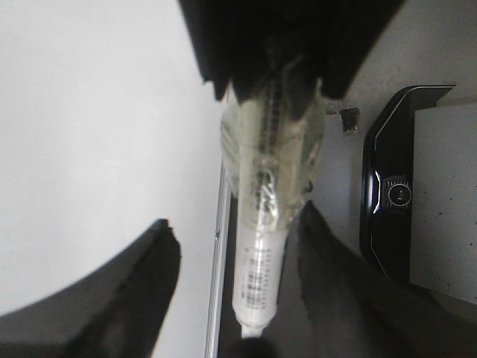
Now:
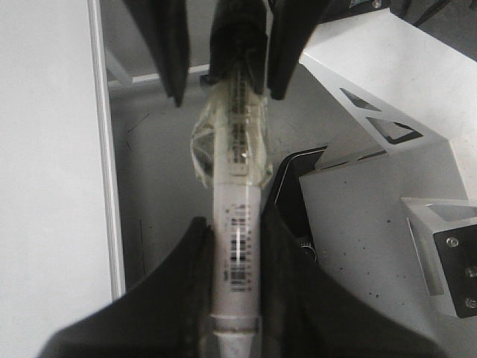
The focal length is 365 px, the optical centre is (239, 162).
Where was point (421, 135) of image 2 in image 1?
out of view
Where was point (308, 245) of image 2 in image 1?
[406, 184]
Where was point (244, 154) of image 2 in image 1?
moved
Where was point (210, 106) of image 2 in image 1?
moved
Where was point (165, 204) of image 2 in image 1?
hidden
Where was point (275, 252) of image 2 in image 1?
on the gripper
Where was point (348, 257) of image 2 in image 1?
[453, 203]
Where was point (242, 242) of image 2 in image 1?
moved
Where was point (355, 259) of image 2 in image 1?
[463, 206]
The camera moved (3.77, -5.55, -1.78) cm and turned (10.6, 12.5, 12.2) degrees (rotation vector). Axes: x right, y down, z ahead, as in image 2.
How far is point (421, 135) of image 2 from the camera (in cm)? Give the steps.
Match in image 1: out of view, so can't triangulate
Estimated depth ≈ 45.9 cm
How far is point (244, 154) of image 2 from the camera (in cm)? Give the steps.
Match in image 1: it moved, so can't triangulate
Estimated depth ≈ 11.7 cm
